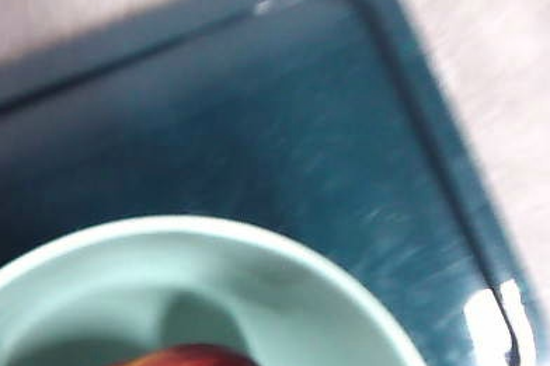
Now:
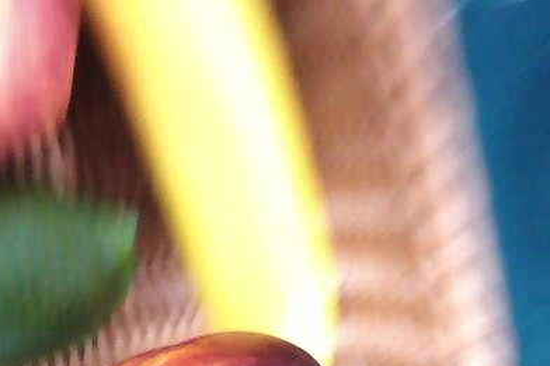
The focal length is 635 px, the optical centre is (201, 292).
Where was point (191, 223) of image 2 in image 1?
out of view
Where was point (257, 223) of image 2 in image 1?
out of view
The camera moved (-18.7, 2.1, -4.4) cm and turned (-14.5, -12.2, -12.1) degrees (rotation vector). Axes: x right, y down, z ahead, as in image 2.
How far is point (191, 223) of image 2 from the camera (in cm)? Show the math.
In image 1: out of view, so can't triangulate
Estimated depth ≈ 17.2 cm
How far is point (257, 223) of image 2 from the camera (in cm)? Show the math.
In image 1: out of view, so can't triangulate
Estimated depth ≈ 17.5 cm
